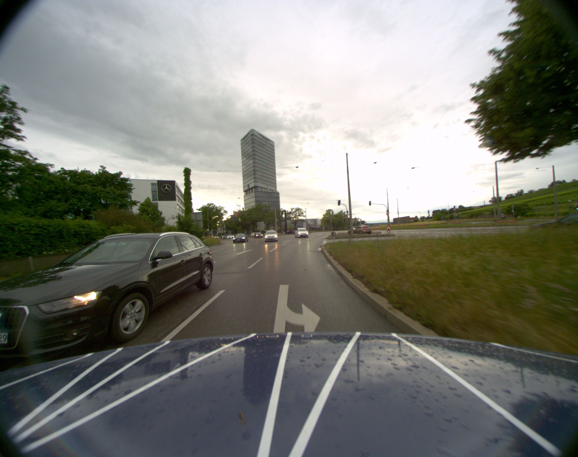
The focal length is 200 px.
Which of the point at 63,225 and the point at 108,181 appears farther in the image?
the point at 108,181

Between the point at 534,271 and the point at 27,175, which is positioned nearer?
the point at 534,271

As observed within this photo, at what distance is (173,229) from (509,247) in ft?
102

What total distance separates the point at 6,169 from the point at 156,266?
625 inches

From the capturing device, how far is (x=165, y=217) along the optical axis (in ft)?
238

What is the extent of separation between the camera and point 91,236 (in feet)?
51.9

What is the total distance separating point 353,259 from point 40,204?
128 ft

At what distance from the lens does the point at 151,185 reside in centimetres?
7123

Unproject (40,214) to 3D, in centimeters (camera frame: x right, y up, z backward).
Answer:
(-3038, 202, -2468)

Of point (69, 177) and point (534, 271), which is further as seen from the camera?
point (69, 177)

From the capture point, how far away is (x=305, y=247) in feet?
57.1

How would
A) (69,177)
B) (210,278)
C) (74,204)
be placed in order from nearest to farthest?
(210,278), (74,204), (69,177)

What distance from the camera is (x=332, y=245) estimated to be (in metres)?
15.4

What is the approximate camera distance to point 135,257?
480 cm

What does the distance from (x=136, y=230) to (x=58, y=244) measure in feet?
21.8

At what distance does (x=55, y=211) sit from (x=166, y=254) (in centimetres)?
3322

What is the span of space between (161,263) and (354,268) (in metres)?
5.37

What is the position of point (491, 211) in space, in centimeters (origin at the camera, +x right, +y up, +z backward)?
(7930, 747, -7982)

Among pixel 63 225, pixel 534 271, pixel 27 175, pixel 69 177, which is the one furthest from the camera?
pixel 69 177

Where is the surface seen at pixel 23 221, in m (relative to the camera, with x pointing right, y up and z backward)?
(-14.32, 0.48, -10.91)

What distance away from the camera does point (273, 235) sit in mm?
26388

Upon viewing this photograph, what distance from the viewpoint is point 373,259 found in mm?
6827

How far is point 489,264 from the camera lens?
13.1ft
